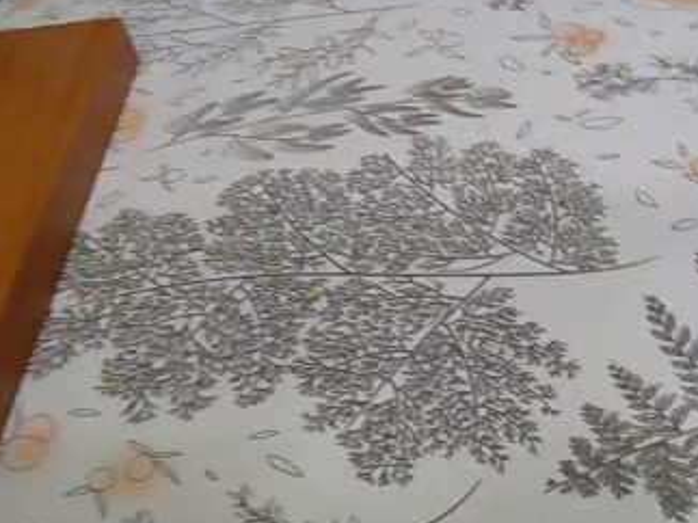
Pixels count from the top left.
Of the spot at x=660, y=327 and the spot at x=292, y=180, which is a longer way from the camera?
spot at x=292, y=180
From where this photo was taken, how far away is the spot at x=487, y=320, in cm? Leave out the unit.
19.7
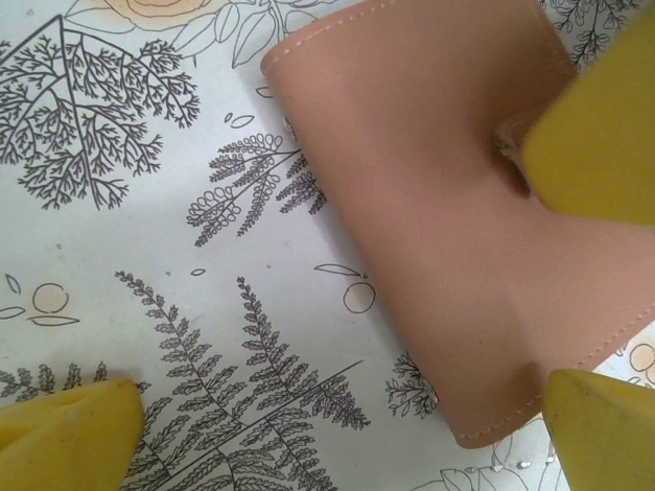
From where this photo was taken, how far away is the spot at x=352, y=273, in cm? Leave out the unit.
10.6
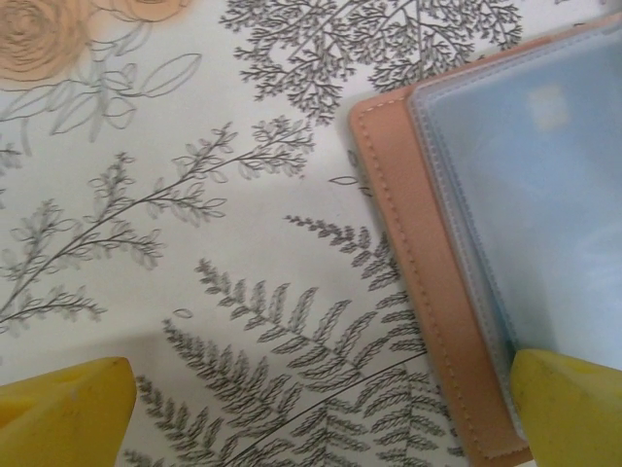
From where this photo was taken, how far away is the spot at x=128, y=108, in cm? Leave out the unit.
11.2
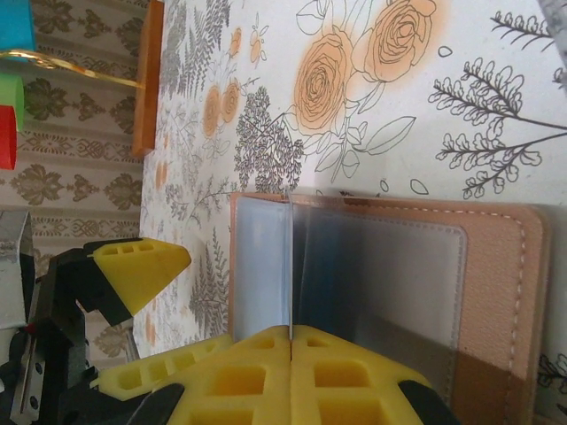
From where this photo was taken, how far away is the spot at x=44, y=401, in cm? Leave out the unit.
15.9
